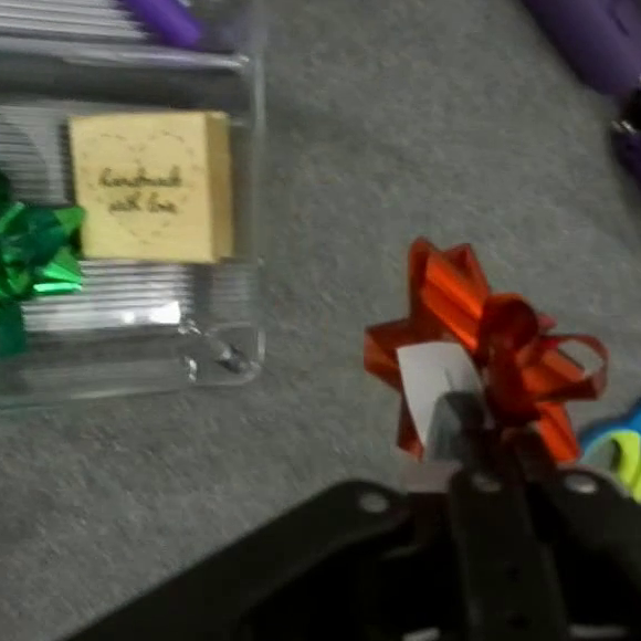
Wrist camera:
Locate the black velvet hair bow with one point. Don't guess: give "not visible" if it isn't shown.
not visible

Is a square tan block visible?
yes

Where in the image can you see the shiny red star-shaped ribbon bow? Don't guess: give "not visible" if it isn't shown.
(523, 370)

